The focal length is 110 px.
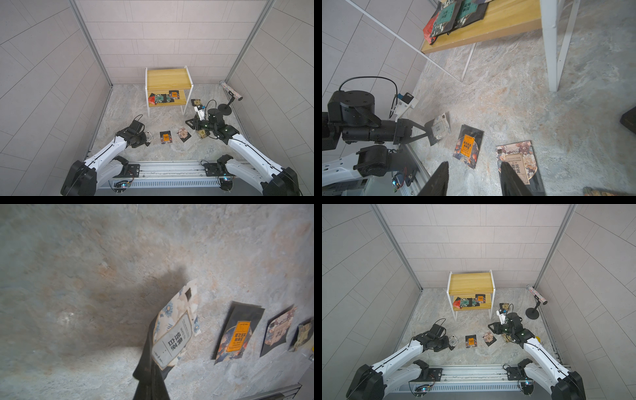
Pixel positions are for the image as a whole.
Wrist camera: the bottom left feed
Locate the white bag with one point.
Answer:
[175,333]

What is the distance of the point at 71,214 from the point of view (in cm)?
6.6

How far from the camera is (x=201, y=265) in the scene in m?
0.111

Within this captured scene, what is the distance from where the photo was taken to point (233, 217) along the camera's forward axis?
0.352 feet

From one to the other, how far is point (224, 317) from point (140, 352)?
4.77 inches

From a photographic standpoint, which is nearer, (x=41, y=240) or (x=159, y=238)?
(x=41, y=240)

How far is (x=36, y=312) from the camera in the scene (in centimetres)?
7.4

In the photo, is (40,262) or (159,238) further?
(159,238)

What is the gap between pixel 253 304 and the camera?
165 mm

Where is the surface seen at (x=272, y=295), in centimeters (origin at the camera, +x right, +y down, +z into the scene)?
(19.6, -1.8, 17.8)

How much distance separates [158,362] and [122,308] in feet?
0.170

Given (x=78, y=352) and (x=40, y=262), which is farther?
(x=78, y=352)

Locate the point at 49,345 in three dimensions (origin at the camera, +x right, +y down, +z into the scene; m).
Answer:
(-0.078, 0.027, 0.083)

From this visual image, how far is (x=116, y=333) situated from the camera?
3.93 inches

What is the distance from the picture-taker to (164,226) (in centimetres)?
8.7

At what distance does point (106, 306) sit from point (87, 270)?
28mm

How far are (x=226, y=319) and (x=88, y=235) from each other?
0.582ft

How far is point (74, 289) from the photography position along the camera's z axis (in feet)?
0.255
